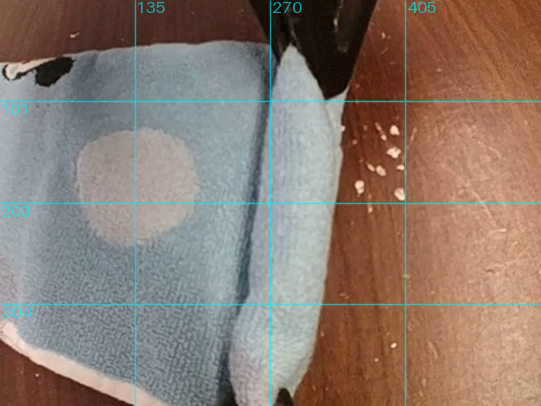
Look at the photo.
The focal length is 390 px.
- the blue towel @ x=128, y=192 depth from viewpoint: 0.126 m
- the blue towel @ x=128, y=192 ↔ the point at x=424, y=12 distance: 0.138 m
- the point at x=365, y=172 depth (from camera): 0.125 m
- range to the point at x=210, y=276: 0.111 m
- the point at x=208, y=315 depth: 0.106 m
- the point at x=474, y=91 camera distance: 0.127 m
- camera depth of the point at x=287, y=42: 0.111 m
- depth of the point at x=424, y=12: 0.144 m
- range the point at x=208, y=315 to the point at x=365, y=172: 0.067 m
